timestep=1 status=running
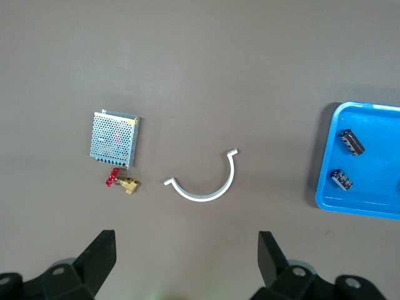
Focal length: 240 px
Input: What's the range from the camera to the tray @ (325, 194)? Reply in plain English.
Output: 60.7 cm or so.
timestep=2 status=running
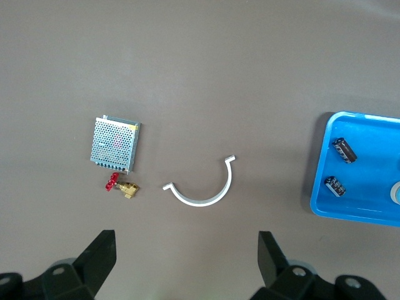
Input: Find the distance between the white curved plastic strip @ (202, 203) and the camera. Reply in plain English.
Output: Its depth is about 62.3 cm.
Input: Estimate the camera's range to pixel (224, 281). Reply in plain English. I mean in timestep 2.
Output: Approximately 67.6 cm.
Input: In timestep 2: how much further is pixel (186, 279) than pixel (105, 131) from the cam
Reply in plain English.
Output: Around 8.9 cm deeper.
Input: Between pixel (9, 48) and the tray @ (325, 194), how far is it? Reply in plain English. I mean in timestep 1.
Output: It comes to 86.0 cm.
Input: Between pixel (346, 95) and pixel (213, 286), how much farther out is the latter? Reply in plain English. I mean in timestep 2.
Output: Close to 9.3 cm.
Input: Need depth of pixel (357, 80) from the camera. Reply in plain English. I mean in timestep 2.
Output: Its depth is about 58.0 cm.
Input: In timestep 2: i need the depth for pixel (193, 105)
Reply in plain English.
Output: Around 60.4 cm.
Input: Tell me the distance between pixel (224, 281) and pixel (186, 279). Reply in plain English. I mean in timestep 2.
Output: Best guess: 10.7 cm.
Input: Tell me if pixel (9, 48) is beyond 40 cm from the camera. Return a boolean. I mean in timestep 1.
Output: true
